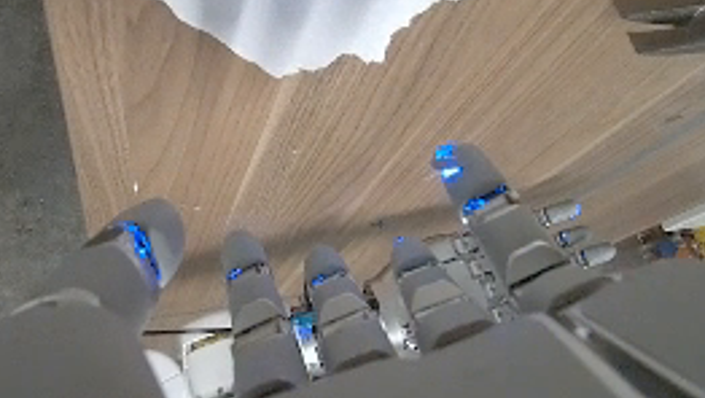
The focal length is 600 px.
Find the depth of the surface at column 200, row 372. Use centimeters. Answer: 46.9
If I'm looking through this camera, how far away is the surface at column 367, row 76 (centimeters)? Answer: 31.9
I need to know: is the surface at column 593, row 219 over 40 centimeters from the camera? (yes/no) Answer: yes
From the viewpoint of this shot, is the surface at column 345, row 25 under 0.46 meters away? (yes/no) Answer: yes
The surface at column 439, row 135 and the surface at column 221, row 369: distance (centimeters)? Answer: 24.3
